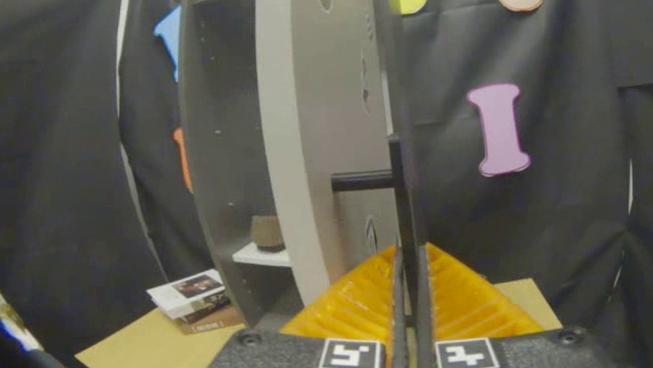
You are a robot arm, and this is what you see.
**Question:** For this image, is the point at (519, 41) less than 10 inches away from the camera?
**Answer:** No.

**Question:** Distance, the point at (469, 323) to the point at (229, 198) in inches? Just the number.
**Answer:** 25.9

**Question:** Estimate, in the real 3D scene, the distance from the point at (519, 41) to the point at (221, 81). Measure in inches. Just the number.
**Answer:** 34.2

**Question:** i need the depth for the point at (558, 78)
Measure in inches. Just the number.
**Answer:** 32.4

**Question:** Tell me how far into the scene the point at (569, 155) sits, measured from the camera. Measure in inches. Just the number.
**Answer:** 34.1

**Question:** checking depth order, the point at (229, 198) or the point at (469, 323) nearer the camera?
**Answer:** point at (469, 323)

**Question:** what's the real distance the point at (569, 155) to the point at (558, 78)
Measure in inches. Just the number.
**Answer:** 11.5

